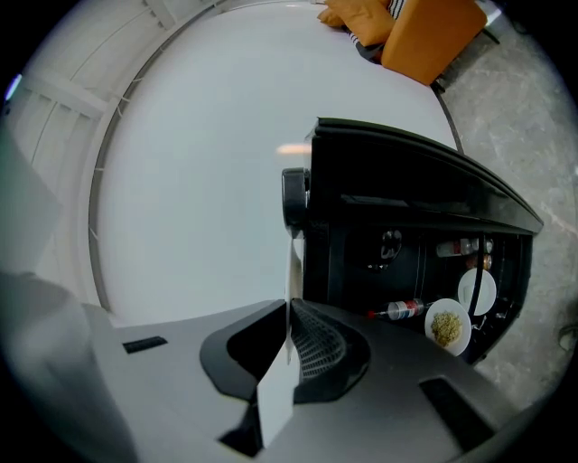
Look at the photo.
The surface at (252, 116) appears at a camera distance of 17.7 inches.
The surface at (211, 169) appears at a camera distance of 18.3 inches.
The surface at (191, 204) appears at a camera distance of 18.6 inches.
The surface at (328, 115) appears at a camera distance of 17.1 inches.
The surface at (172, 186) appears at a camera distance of 18.7 inches.
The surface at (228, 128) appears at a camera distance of 18.0 inches.
